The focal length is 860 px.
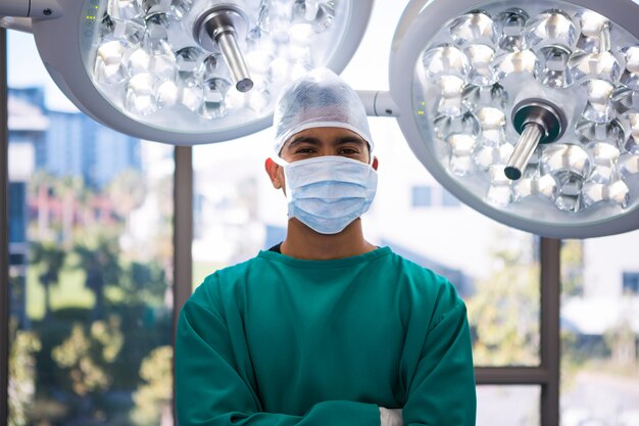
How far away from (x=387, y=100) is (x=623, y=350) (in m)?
2.37

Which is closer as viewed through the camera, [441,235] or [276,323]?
[276,323]

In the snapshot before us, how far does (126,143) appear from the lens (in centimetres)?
339

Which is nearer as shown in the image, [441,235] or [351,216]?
[351,216]

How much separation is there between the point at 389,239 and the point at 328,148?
1813mm

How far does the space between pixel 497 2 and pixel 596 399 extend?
8.53 ft

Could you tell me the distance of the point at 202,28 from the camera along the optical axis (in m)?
1.51

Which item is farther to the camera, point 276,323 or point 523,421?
point 523,421

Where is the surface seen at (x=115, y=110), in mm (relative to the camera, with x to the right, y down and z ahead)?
(-366, -183, 1544)

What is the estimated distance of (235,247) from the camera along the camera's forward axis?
3.45m

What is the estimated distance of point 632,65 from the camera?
55.1 inches

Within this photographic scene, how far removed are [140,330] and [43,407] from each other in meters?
0.48

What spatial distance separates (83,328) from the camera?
337 centimetres

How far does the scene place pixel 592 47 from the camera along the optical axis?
4.64ft

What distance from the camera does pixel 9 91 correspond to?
332cm

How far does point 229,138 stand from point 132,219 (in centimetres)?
188

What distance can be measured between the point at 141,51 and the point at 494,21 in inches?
24.9

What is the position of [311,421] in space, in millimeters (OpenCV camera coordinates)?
(-14, 392, 1616)

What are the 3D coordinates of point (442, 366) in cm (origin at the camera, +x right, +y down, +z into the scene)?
(24, 30, 168)

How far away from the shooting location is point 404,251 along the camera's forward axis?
3531mm

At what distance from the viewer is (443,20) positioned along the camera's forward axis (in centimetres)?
141
